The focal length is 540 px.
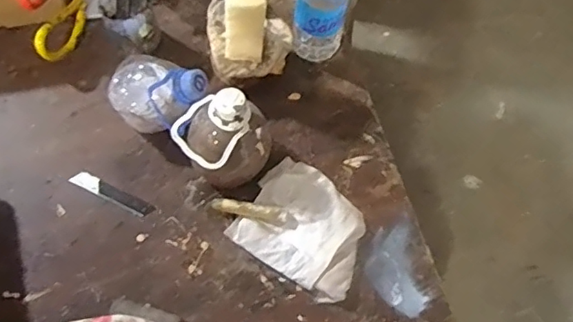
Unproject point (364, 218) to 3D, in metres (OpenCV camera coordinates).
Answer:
(0.089, 0.066, 0.619)

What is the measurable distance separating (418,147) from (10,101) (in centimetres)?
114.8

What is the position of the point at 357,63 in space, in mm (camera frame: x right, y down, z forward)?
(211, -291, 1596)

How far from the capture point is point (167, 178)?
0.620 m

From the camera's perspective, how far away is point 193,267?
580 millimetres

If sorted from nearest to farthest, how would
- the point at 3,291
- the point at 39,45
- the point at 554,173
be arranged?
the point at 3,291
the point at 39,45
the point at 554,173

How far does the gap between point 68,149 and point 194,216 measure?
0.168 m

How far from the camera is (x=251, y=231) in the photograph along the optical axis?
0.588m

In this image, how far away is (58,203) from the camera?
1.946 ft

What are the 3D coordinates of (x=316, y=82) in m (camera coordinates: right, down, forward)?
(0.038, -0.100, 0.686)

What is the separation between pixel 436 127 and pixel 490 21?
0.378 meters

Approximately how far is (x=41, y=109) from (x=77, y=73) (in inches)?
2.63

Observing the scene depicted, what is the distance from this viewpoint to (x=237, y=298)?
57.1cm

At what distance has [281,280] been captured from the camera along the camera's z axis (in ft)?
1.909

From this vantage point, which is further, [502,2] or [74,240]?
[502,2]

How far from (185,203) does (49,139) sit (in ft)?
0.580

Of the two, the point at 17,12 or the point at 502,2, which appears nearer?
the point at 17,12

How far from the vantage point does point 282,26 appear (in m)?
0.663

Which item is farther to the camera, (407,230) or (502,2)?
(502,2)

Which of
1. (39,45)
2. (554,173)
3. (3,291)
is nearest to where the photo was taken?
(3,291)

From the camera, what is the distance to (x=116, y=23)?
616mm

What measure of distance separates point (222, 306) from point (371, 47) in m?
1.229

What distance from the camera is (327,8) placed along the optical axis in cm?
62.1
